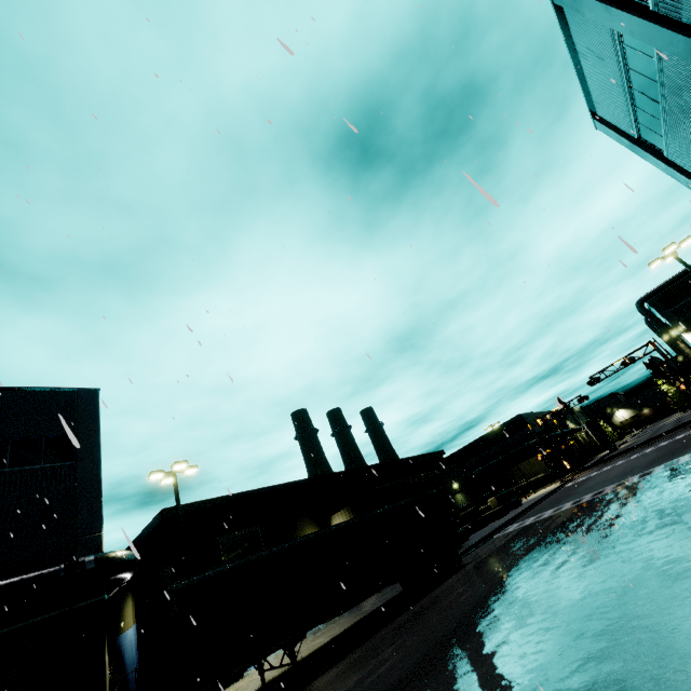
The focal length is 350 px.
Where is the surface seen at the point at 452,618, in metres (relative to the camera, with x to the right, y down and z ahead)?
(3.30, 8.38, 10.62)

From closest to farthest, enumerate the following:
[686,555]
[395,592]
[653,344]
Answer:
1. [686,555]
2. [395,592]
3. [653,344]

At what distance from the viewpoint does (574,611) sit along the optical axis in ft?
23.5

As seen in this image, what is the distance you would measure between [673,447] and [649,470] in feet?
29.5

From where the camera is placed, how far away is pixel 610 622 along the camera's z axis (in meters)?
6.09

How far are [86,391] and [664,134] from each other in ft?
95.1

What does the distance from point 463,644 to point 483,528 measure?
27441 millimetres

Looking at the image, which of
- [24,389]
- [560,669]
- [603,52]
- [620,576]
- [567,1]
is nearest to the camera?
[560,669]

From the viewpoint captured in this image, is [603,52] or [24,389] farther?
[24,389]

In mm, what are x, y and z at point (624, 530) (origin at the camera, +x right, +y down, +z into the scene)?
(9025, 5987, 11172)

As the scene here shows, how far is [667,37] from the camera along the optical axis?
363 inches

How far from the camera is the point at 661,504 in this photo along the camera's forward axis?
12164 mm

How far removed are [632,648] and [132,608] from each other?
38.2m

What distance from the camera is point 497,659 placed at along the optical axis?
6.72 metres

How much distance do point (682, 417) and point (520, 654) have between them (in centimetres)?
9015

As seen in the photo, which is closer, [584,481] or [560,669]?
[560,669]

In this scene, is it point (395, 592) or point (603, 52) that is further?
point (395, 592)

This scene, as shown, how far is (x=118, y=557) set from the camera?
1426cm

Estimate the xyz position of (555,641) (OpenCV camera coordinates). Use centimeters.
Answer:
(384, 542, 632)

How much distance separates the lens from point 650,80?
11906 mm

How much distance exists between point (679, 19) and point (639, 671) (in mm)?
14096

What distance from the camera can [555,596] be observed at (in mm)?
8453

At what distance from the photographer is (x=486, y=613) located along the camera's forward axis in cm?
958
